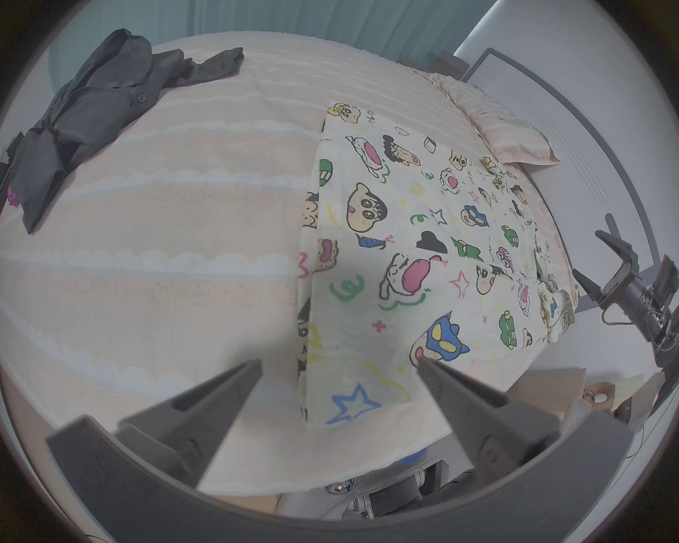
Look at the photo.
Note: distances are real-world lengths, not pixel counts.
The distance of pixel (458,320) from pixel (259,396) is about 6.3 inches.
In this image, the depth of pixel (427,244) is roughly 6.3 inches.
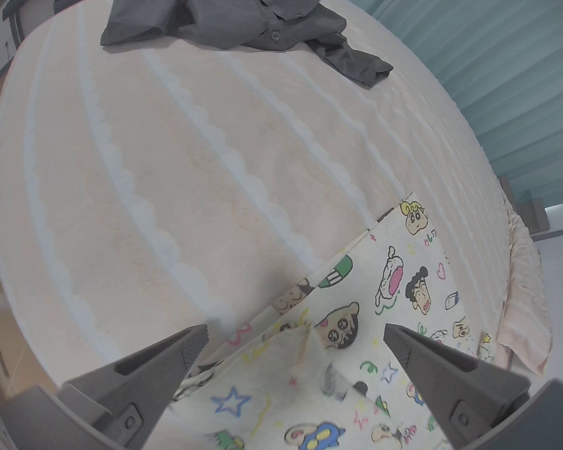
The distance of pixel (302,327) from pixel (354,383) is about 3.2 inches.
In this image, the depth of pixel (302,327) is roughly 4.7 inches.
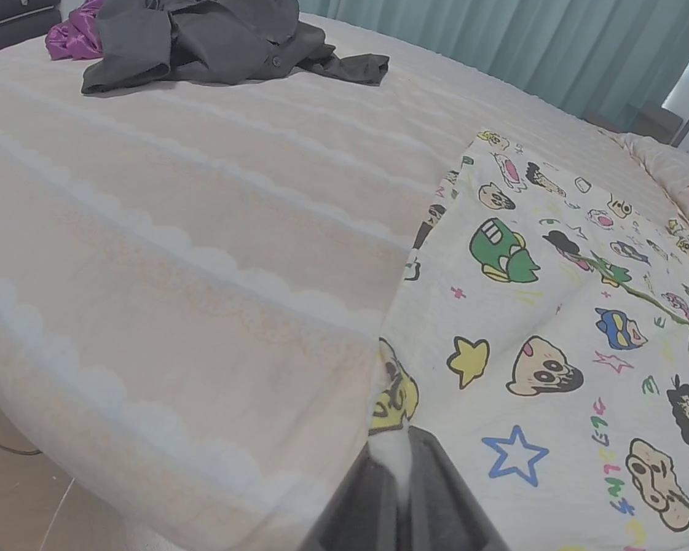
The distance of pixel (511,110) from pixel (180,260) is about 29.1 inches.
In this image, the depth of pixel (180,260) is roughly 6.1 inches.
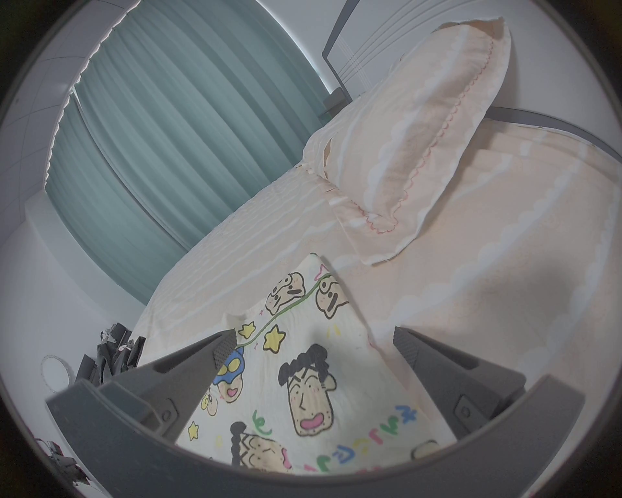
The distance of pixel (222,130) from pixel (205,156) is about 8.8 inches.
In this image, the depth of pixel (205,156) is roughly 40.0 inches.
